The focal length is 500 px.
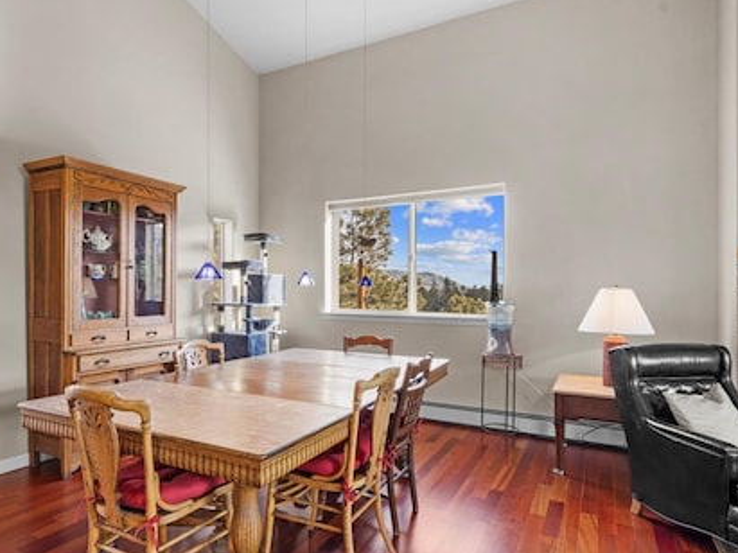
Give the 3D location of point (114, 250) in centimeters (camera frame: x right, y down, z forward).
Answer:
(-191, -19, 359)

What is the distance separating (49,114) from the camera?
350cm

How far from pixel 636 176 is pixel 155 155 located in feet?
13.1

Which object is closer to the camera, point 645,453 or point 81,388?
point 81,388

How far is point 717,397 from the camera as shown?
2986 mm

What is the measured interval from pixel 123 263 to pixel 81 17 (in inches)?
77.0

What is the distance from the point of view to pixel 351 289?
17.7 ft

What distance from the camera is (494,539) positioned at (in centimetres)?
262

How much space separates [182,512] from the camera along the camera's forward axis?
177 cm

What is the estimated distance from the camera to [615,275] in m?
4.20

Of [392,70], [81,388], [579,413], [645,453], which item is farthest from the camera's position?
[392,70]

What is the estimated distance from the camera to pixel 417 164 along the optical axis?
495 centimetres

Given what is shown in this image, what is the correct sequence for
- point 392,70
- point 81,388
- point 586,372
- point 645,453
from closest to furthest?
point 81,388, point 645,453, point 586,372, point 392,70

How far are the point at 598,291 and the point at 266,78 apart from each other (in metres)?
4.17

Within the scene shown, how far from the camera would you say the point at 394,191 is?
199 inches

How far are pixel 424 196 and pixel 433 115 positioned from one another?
75cm

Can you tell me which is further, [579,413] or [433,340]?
[433,340]

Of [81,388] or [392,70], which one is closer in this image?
[81,388]

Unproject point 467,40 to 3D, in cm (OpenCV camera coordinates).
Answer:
(86, -213, 474)

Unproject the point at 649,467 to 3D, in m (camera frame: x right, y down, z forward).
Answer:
(1.48, 1.03, 2.86)

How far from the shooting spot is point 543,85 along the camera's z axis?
4.45 m

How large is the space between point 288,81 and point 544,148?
9.47ft

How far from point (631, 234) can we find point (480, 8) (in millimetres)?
2336
